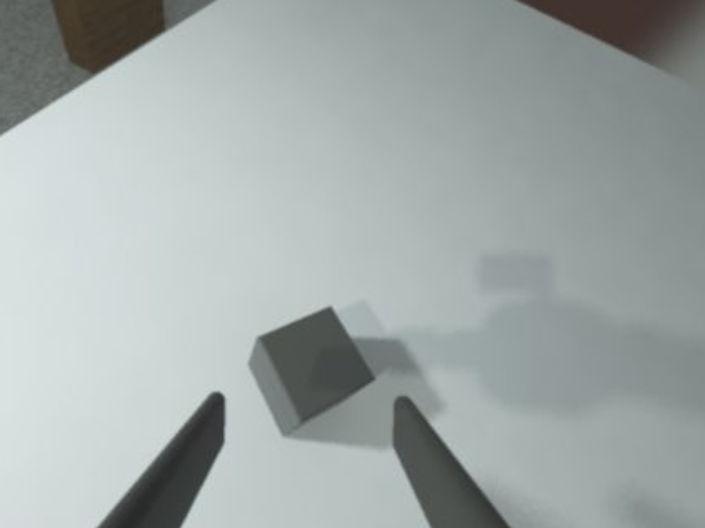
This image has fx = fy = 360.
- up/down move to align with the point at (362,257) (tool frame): 3 inches up
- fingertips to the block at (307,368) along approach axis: 3 inches
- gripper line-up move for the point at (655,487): 11 inches right and 5 inches down
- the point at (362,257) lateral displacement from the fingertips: 2 inches right
